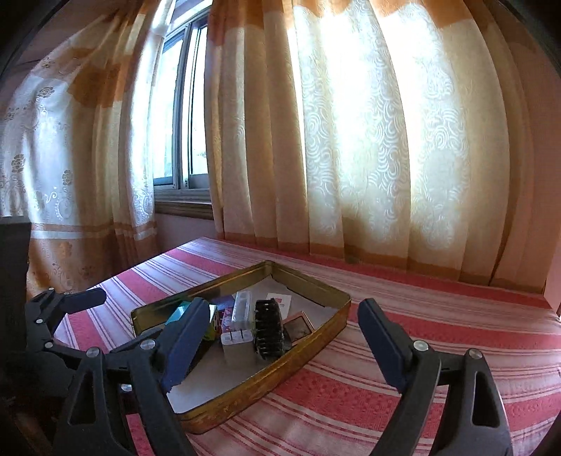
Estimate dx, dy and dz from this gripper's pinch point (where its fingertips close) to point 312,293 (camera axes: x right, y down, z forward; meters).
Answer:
(0.051, 0.054, 0.239)

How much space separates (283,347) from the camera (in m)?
0.230

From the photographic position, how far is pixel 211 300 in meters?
0.348

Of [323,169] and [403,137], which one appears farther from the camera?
[323,169]

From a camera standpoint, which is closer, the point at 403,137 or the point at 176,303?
the point at 176,303

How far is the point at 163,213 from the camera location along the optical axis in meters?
0.884

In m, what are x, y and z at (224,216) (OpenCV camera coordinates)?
(-0.188, -0.081, 0.664)

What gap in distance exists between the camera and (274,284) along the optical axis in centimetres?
42.0

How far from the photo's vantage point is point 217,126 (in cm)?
57.0

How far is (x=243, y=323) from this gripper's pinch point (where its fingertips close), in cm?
14.5

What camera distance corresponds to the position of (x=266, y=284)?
419 mm

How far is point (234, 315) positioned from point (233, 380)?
0.086 meters

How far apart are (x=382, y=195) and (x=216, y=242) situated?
19.66 inches

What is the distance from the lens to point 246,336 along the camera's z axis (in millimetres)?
231

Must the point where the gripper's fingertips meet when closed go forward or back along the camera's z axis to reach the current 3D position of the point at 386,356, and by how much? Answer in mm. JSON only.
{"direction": "back", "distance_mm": 54}

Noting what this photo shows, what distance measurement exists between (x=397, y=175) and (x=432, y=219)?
0.131m

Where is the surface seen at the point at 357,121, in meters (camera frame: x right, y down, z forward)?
(0.169, -0.278, 0.419)

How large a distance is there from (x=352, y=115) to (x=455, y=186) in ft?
0.928

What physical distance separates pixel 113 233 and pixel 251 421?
3.923ft

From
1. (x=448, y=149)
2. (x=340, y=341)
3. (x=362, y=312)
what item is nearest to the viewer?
(x=362, y=312)

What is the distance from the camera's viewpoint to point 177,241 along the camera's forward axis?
893 mm

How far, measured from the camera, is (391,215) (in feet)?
1.409

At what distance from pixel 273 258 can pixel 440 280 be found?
0.433m

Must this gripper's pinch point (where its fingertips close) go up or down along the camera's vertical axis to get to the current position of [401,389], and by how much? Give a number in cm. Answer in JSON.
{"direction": "down", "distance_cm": 2.0}

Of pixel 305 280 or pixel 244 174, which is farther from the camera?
pixel 244 174

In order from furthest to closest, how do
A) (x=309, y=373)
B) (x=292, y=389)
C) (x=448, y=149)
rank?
(x=448, y=149) → (x=309, y=373) → (x=292, y=389)

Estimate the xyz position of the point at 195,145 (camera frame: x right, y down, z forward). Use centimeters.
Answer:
(-40.9, -44.8, 86.6)
